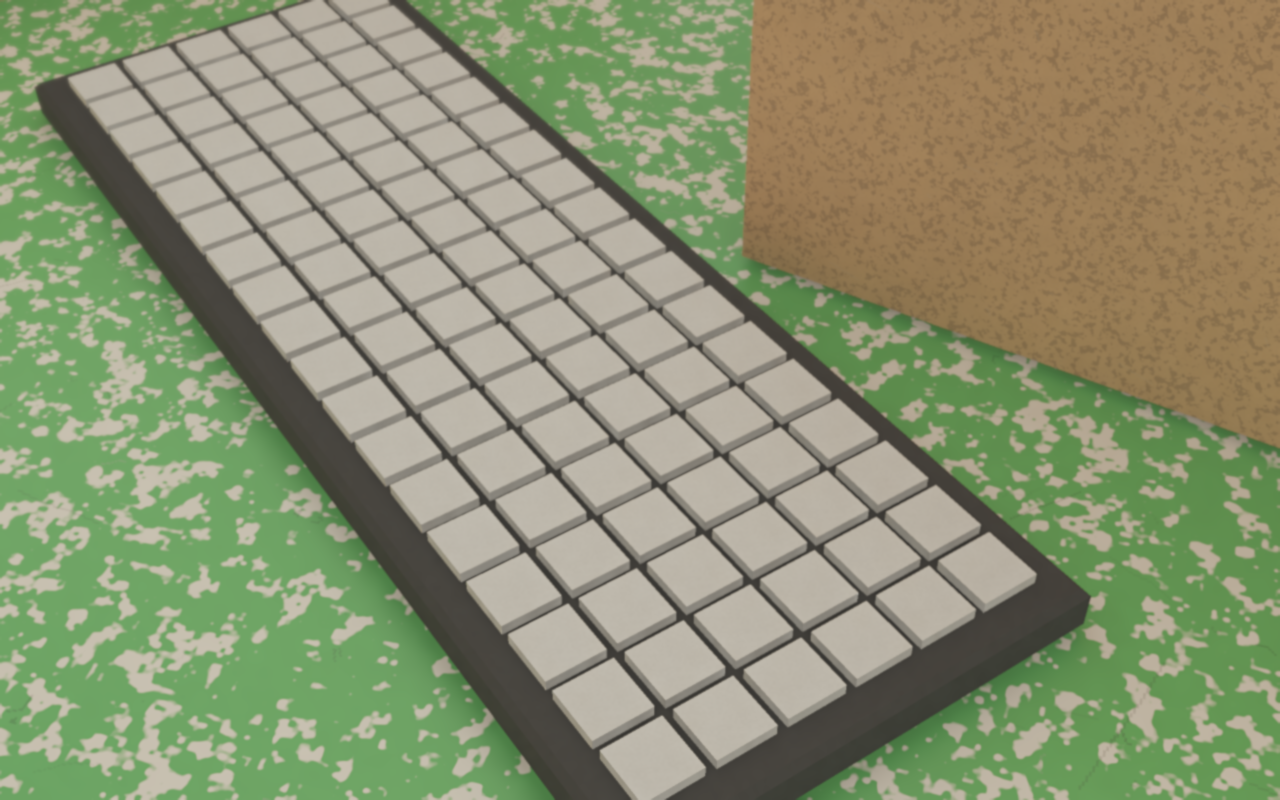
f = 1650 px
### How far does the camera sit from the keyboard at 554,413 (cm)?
about 42.7 centimetres

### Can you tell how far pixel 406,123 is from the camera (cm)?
about 52.6 centimetres

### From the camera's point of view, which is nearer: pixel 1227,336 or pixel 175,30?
pixel 1227,336

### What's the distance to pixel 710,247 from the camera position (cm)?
about 50.6 centimetres

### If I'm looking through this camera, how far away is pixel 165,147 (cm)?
about 52.0 centimetres

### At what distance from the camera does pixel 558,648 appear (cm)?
about 37.0 centimetres

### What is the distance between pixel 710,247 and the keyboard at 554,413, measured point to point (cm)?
about 10.3 centimetres

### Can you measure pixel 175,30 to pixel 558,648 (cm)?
about 33.6 centimetres

